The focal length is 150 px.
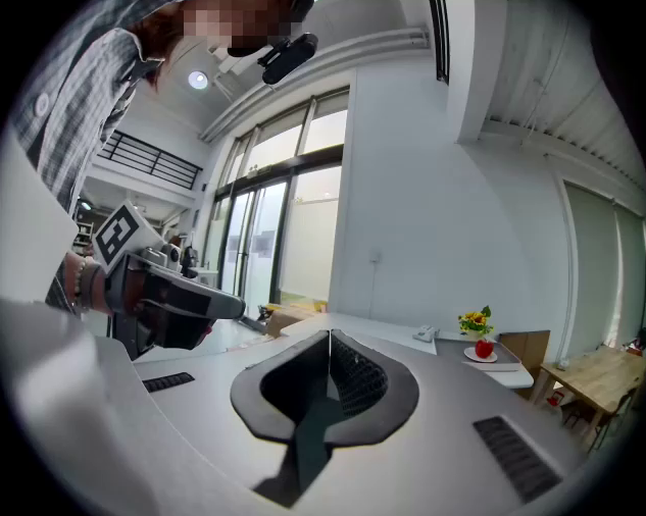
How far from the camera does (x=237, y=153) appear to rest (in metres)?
3.352

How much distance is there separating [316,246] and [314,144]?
5.304ft

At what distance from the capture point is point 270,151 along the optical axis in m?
2.626

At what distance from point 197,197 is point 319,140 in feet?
11.910

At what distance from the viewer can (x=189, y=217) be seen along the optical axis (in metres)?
3.433

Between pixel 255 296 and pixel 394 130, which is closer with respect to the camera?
pixel 394 130

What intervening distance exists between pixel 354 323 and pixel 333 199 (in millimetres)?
1460

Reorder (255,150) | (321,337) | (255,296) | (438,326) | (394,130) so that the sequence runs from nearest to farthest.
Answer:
(321,337), (438,326), (394,130), (255,296), (255,150)

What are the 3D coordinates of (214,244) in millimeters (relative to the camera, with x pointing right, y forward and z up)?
(-2457, 3117, 308)

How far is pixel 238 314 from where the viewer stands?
173 millimetres

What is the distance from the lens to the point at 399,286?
1113 millimetres

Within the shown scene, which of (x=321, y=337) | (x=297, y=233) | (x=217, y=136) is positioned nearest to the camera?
(x=321, y=337)

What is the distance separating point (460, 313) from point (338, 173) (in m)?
1.982

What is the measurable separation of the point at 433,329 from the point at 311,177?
221.7 cm

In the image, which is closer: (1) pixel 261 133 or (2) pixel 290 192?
(2) pixel 290 192

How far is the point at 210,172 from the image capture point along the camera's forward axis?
3243 mm

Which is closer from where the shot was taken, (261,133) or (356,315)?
(356,315)

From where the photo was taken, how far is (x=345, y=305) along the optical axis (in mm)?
1298

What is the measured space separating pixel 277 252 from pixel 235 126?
399.4 cm

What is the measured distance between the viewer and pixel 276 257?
2.097 metres

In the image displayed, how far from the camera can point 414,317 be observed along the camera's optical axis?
1.023 metres

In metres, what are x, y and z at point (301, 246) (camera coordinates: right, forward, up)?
(-0.278, 1.994, 0.153)

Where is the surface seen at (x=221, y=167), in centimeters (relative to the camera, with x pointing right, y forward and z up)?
(-272.7, 339.1, 240.6)
